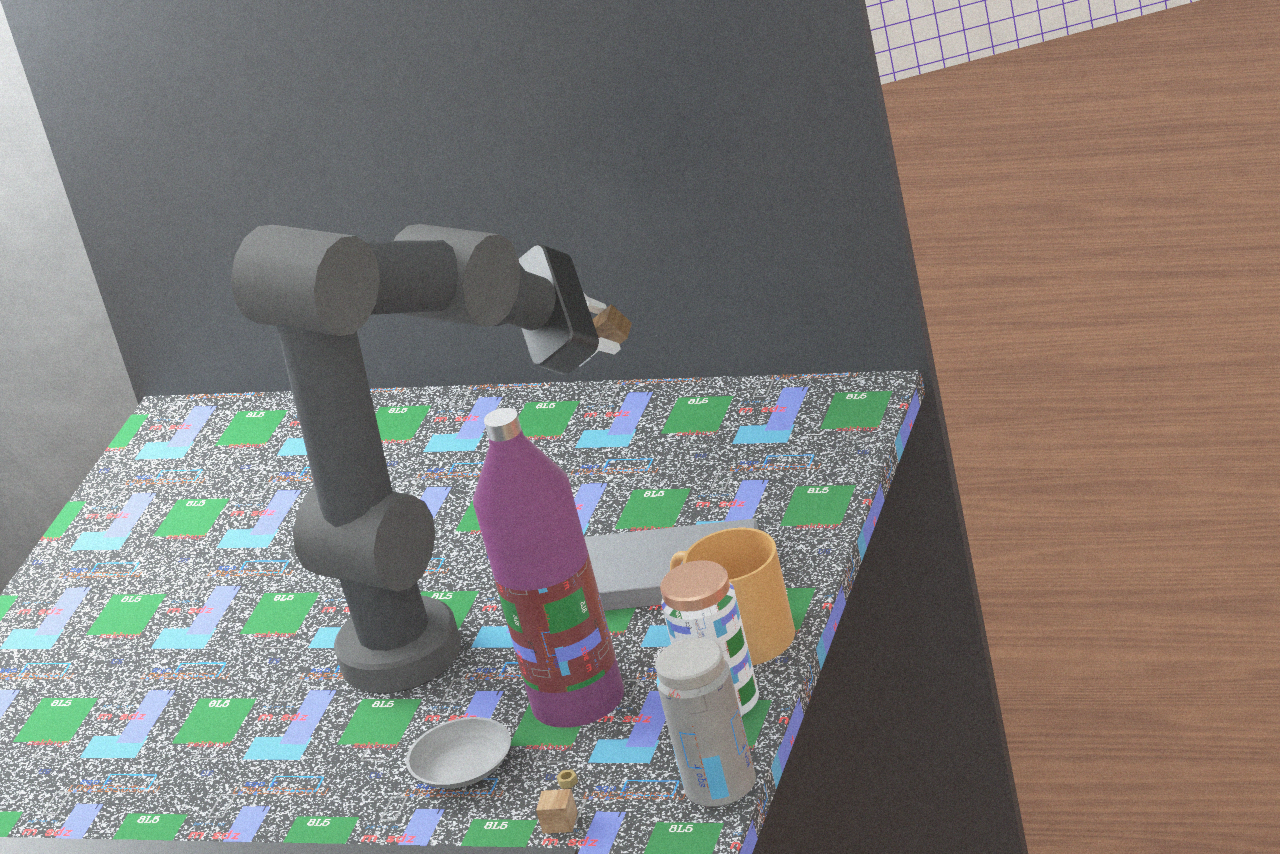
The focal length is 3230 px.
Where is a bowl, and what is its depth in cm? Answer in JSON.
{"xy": [458, 752], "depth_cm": 295.0}
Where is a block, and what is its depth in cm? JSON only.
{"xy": [612, 325], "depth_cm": 329.5}
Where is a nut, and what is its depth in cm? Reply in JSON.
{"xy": [567, 779], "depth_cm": 287.2}
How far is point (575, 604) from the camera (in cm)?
289.2
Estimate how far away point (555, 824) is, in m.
2.819
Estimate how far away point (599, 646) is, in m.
2.928
